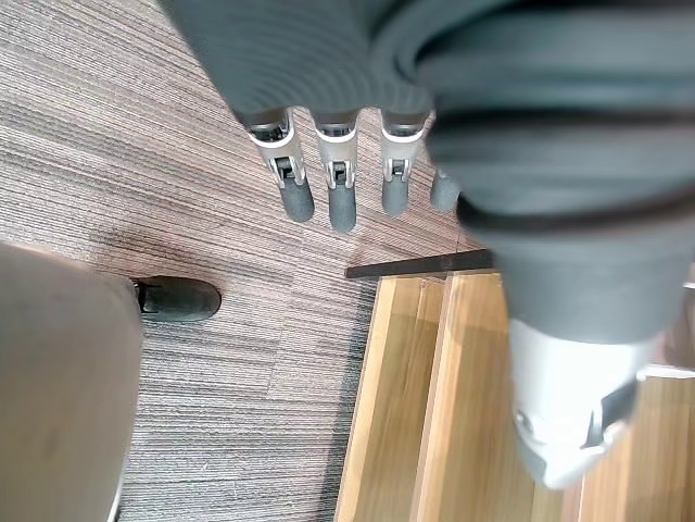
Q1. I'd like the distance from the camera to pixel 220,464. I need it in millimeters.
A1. About 528 mm

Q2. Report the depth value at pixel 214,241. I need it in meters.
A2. About 0.54 m

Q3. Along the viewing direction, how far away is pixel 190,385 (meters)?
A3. About 0.51 m

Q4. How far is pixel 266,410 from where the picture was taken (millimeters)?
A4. About 565 mm

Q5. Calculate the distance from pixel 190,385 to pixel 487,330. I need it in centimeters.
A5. About 45 cm

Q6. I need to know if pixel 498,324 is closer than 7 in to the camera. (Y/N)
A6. N

